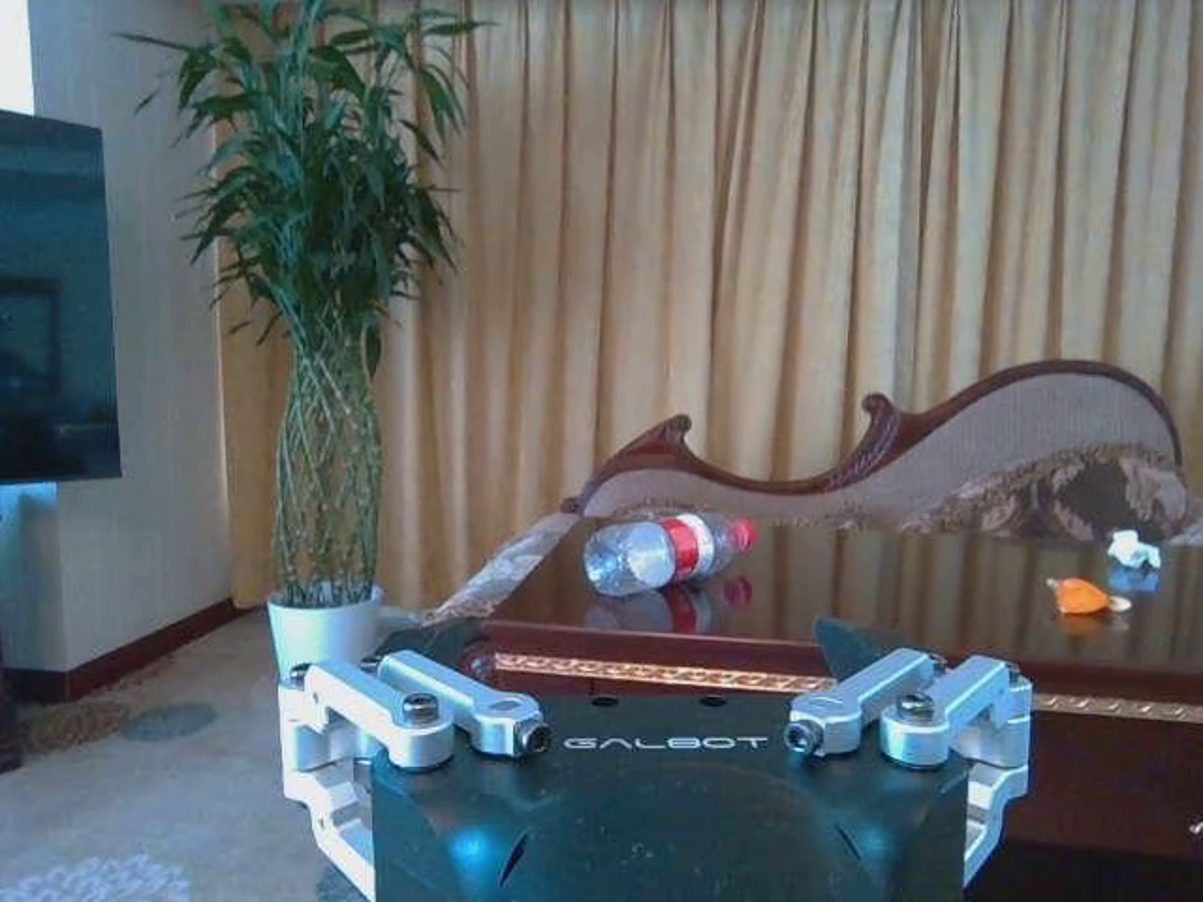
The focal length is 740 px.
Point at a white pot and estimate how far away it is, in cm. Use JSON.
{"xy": [307, 634], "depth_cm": 207.9}
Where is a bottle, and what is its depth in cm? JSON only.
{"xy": [632, 559], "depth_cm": 66.1}
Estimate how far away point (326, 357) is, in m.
2.09
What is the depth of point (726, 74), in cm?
254.6
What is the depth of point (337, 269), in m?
2.00
